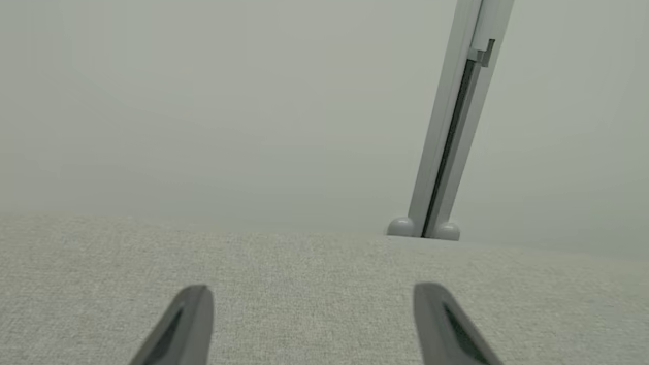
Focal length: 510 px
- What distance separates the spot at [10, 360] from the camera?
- 23.8 centimeters
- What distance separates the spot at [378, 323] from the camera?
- 29.7 centimeters
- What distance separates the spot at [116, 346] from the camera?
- 25.4 centimeters
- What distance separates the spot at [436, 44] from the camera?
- 67.9 centimeters
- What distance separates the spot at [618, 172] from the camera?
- 75.2 centimeters
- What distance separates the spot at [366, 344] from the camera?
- 27.6 centimeters
